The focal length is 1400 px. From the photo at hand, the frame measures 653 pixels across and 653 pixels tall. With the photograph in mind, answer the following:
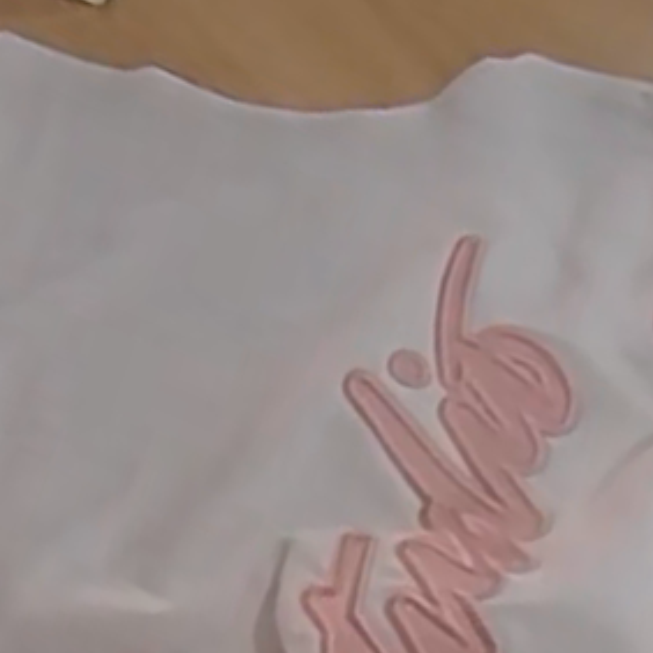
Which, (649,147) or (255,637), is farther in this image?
(649,147)

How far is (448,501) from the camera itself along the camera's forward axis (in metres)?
0.448

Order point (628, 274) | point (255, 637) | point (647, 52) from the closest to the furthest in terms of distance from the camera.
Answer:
point (255, 637) → point (628, 274) → point (647, 52)

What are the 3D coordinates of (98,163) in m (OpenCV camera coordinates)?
(-0.088, -0.063, 0.531)

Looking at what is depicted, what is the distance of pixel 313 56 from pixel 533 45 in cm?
9.2

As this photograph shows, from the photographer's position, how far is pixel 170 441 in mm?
460

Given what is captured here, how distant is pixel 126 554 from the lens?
440 millimetres

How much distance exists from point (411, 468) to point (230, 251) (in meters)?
0.107

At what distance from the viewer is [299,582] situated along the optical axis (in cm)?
41.9

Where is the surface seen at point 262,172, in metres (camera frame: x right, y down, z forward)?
(-0.024, -0.059, 0.531)

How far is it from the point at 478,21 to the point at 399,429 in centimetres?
21.1

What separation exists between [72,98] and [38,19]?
69 mm

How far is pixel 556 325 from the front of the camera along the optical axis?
0.484 m

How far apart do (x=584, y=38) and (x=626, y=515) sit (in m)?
0.237

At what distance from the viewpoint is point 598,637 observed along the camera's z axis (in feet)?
1.281

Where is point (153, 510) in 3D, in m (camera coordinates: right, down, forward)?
(-0.055, 0.058, 0.446)

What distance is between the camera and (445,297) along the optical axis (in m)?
0.490

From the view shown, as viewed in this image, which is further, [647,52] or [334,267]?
[647,52]

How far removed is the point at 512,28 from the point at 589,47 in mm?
33

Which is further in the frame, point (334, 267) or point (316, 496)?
point (334, 267)

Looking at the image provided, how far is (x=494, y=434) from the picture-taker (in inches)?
18.17

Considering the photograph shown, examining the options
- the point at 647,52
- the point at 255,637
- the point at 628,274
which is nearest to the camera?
the point at 255,637

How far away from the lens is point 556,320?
48.5 centimetres
